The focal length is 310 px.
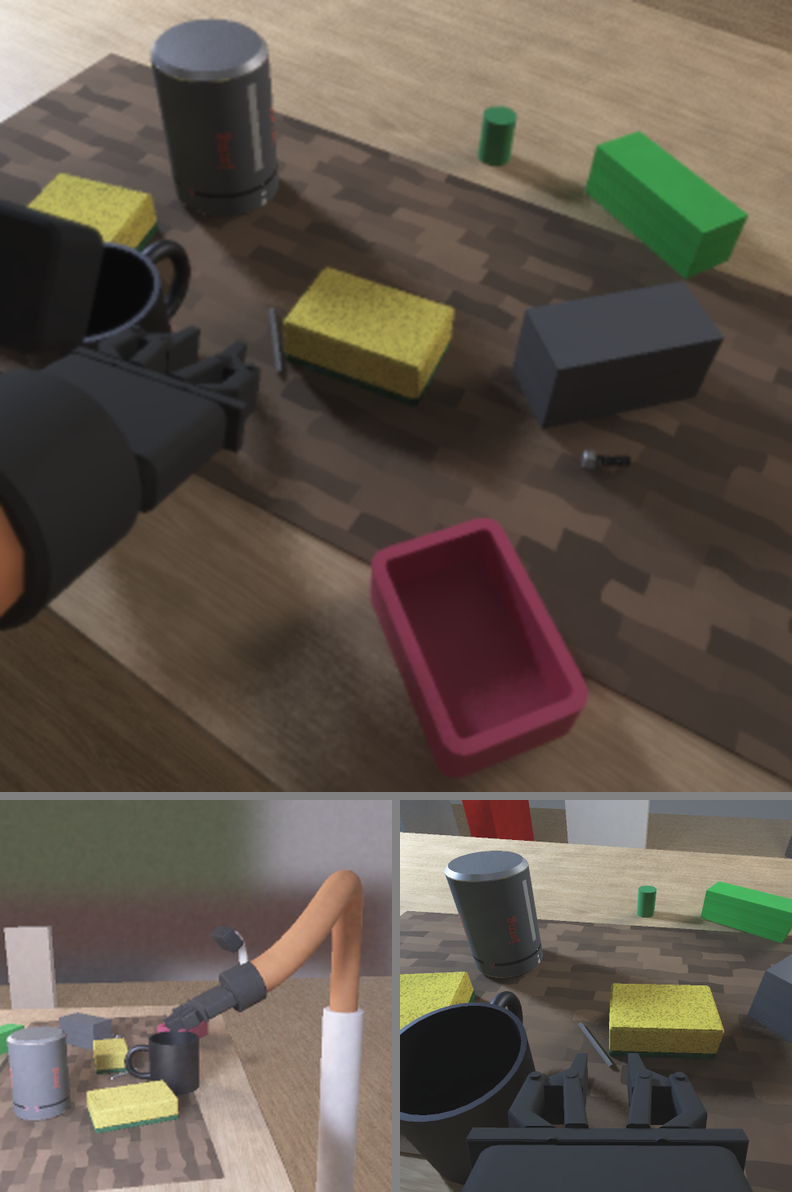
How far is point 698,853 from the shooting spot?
65.5cm

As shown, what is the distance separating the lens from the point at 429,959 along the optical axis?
1.203 ft

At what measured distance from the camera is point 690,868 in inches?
23.02

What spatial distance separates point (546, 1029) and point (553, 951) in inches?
5.02

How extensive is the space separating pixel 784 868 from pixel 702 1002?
497mm

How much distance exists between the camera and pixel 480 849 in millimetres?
696

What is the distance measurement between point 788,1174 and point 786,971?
5.85 inches

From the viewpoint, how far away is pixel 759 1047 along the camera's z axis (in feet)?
0.838

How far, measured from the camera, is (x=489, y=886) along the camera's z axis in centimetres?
26.6

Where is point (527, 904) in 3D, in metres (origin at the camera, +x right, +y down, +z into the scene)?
(-0.066, -0.087, 0.299)

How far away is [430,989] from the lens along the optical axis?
27.7 cm

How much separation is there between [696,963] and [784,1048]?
0.132m

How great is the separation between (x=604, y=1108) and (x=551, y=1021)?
0.098m

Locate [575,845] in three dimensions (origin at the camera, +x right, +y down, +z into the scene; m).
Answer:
(-0.047, -0.345, 0.712)

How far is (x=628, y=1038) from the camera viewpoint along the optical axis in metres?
0.236

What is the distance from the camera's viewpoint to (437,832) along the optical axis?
140.4cm

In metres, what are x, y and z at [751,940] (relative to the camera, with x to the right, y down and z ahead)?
(0.195, -0.069, 0.382)
